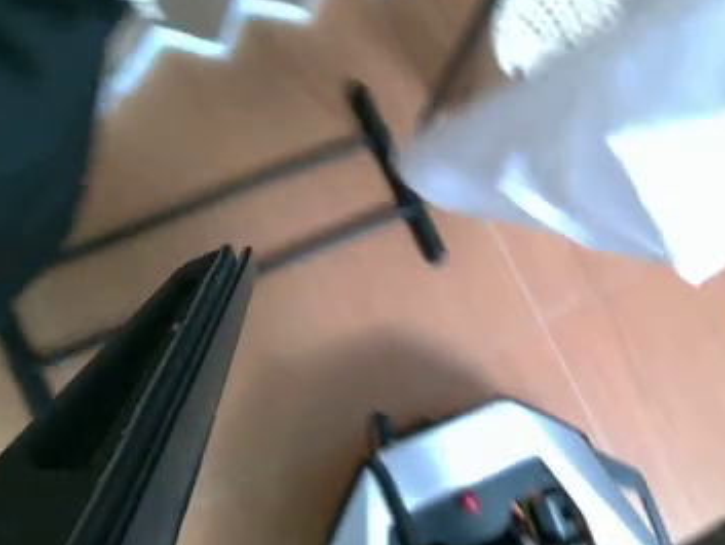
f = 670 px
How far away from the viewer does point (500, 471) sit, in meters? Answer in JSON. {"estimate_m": 1.035}
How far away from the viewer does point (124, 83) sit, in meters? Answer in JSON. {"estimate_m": 1.342}
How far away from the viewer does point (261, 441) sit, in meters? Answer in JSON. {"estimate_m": 1.235}
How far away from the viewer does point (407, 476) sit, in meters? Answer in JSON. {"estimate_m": 1.008}
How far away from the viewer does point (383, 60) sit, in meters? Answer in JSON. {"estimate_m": 1.443}
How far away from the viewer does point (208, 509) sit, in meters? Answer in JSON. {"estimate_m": 1.199}
